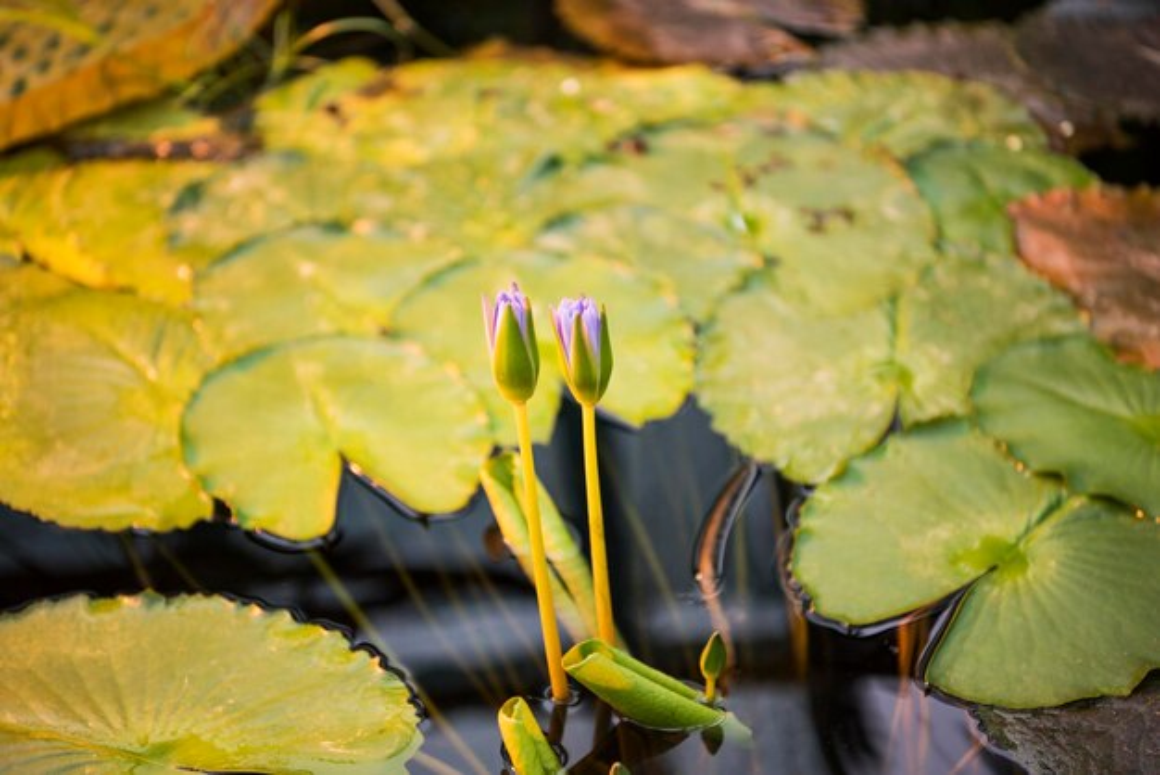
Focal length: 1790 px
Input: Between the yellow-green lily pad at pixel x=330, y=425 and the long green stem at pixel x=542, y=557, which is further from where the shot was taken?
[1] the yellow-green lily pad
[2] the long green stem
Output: 1
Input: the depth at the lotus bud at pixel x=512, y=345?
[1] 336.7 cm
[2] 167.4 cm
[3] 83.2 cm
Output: 3
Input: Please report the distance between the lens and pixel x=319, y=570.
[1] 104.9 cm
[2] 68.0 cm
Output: 1
